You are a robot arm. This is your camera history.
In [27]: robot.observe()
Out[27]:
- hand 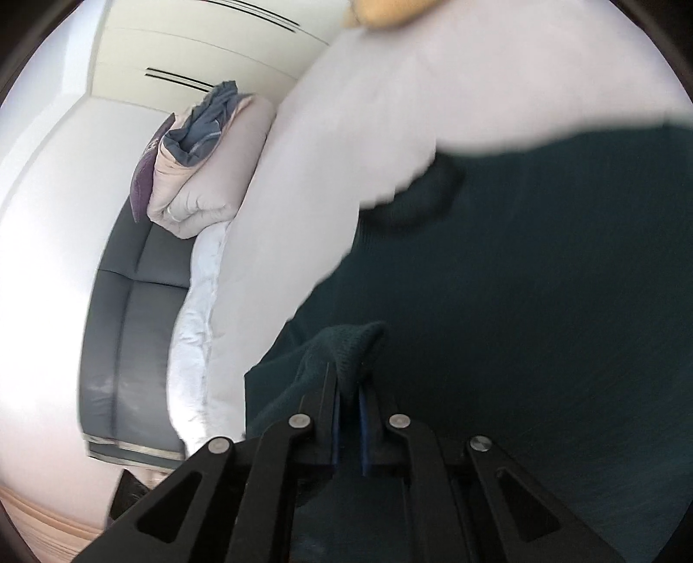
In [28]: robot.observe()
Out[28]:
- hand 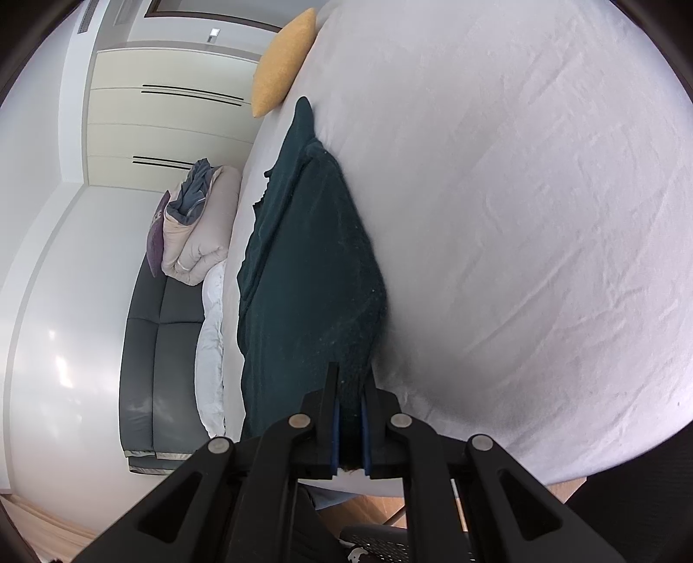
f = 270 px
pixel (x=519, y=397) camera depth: 74 millimetres
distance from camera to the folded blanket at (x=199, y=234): 1260 millimetres
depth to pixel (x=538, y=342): 70 millimetres
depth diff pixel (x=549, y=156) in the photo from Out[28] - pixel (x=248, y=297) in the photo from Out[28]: -438 millimetres
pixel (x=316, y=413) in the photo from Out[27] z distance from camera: 86 millimetres
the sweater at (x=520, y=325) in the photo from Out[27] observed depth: 110 millimetres
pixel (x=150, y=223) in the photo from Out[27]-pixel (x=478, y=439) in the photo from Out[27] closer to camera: pixel (x=478, y=439) in the photo from Out[27]
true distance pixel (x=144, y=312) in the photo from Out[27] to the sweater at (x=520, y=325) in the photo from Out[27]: 1459 millimetres
